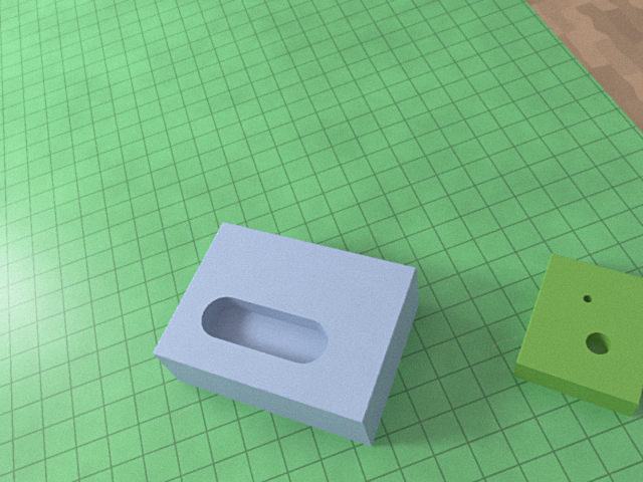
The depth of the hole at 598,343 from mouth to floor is 0.8 centimeters.
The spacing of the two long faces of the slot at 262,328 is 2.3 centimeters.
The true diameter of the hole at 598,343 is 1.2 centimeters.
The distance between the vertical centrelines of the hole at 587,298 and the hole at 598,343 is 2.4 centimeters.
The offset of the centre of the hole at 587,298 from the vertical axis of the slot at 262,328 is 16.2 centimeters.
